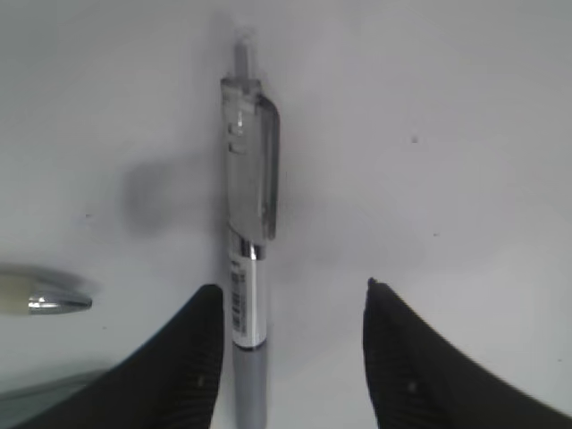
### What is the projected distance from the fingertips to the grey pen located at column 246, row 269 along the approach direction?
The grey pen located at column 246, row 269 lies ahead of the gripper tips, along the gripper axis, by 1.6 centimetres.

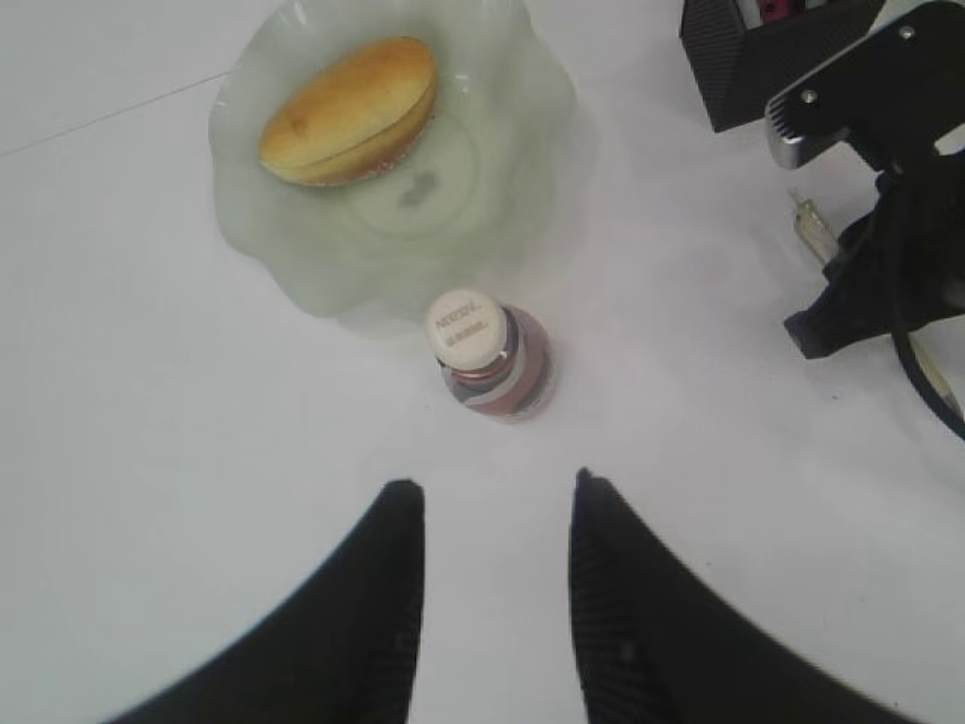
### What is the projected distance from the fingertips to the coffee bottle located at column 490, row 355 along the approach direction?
The coffee bottle located at column 490, row 355 lies ahead of the gripper tips, along the gripper axis, by 17.1 centimetres.

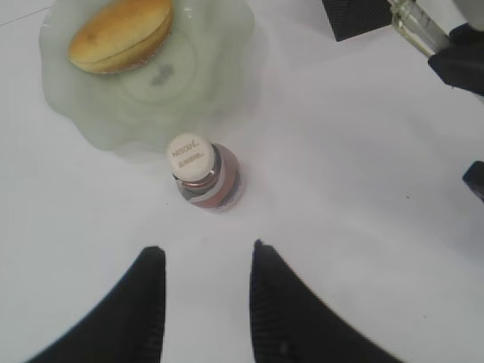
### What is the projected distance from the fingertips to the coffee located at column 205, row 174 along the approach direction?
The coffee located at column 205, row 174 lies ahead of the gripper tips, along the gripper axis, by 17.4 centimetres.

